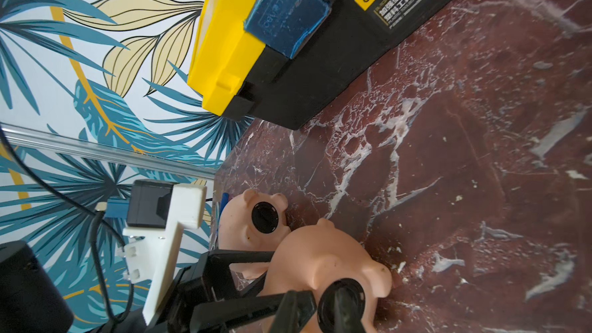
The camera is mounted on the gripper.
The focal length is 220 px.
how far to the toolbox at (x=291, y=36) from the fingertips
Report lengths in cm. 21.8cm
how far to the paler pink piggy bank at (x=320, y=258) from the fingertips
Report lengths in cm. 7.8cm
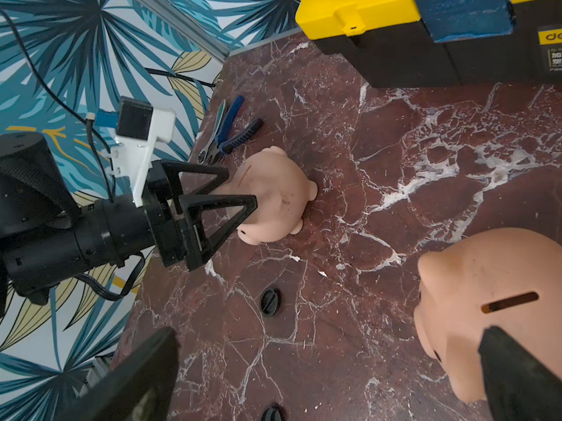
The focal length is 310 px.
how far to the small black round disc at (x=269, y=303) from the fingertips
Report lengths in cm. 35.6cm
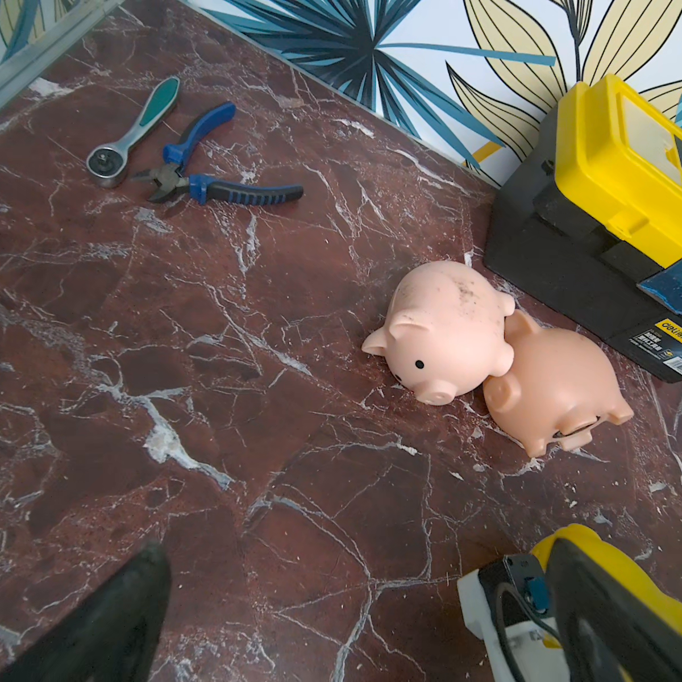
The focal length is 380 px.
how far to the pig at (x=439, y=339) from the fingertips
Report lengths in cm. 21.5cm
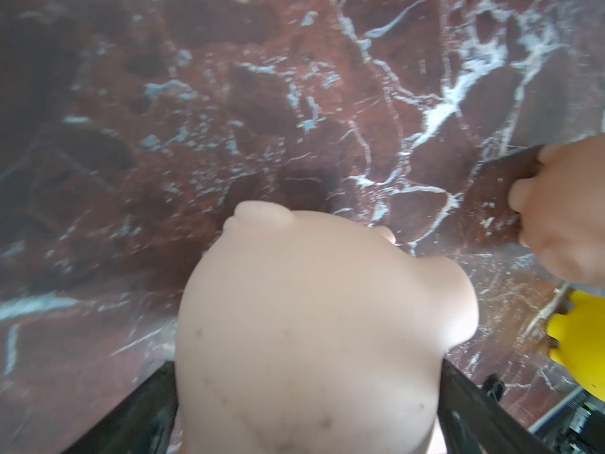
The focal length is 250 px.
how far to the peach-pink piggy bank at (x=591, y=205) from the fingertips
Report lengths in cm. 22.6cm
